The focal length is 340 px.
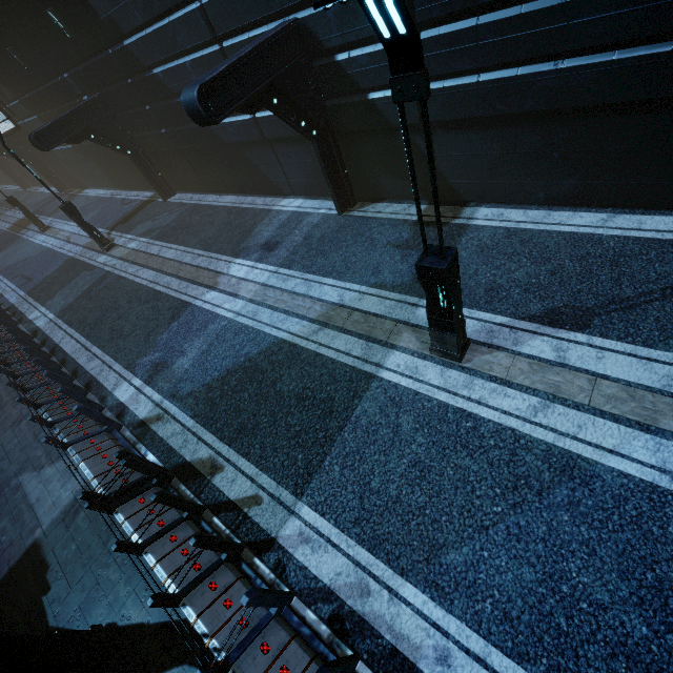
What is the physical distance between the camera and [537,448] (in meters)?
5.27

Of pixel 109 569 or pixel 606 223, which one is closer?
pixel 109 569

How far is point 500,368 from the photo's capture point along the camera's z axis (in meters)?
6.24

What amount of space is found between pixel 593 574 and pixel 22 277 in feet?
84.8

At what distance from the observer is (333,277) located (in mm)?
9516

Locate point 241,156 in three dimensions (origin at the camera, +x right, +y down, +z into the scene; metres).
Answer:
(-3.76, -7.13, 13.30)

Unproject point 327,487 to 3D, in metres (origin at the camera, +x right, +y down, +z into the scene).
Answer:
(-0.16, 2.69, 6.00)

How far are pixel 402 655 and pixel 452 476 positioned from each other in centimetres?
239

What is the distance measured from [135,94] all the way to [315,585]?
17785 millimetres

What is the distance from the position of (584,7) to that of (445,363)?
20.5 feet

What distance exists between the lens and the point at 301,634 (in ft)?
15.4

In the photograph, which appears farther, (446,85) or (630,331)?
(446,85)

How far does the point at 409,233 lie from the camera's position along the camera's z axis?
9555mm

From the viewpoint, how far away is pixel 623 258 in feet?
22.3

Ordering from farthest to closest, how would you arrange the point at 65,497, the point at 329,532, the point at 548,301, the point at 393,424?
the point at 65,497 → the point at 548,301 → the point at 393,424 → the point at 329,532

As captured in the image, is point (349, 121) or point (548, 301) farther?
point (349, 121)

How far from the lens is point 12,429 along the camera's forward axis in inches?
404

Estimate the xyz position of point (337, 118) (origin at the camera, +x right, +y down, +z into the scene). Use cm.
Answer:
(1, -612, 944)

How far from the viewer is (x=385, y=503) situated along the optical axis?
18.1ft

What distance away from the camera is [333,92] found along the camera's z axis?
29.1 ft

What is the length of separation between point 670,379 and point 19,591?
41.1ft

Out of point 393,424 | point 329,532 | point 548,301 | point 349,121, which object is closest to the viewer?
point 329,532

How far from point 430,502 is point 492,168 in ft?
25.7
